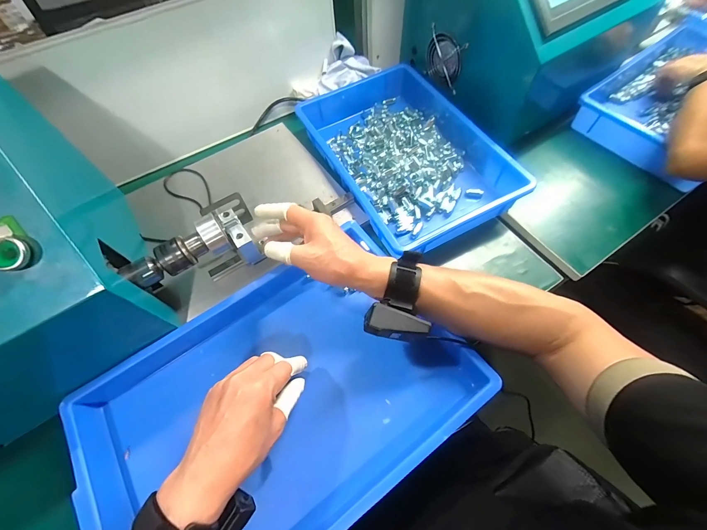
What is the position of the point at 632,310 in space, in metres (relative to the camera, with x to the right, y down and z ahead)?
(0.729, 0.119, 0.810)

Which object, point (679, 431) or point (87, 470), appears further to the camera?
point (87, 470)

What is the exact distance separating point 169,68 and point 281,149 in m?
0.20

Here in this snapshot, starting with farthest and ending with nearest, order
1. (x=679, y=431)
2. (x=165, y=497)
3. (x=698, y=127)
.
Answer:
1. (x=698, y=127)
2. (x=165, y=497)
3. (x=679, y=431)

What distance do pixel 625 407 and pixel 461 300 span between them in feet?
0.50

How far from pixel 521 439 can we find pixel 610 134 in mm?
539

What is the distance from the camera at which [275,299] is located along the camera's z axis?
453mm

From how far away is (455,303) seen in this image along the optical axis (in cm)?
33.8

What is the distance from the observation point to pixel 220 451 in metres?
0.27

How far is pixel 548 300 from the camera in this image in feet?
1.09

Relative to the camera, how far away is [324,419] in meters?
0.38

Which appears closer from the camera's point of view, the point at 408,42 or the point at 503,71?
the point at 503,71

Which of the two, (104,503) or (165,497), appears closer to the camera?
(165,497)

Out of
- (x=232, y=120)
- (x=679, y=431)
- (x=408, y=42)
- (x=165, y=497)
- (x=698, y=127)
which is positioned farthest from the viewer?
(x=408, y=42)

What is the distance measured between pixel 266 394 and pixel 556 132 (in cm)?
66.4

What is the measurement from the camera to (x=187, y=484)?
25.3cm

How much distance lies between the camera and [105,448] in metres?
0.36

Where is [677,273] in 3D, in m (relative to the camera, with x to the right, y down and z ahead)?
(0.621, 0.016, 0.593)

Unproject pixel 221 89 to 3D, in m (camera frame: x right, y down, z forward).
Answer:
(-0.234, -0.312, 0.549)

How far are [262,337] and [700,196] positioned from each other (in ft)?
2.50

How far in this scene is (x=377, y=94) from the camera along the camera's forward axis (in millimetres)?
622

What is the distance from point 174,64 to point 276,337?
1.510 feet

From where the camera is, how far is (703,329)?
72.4 centimetres
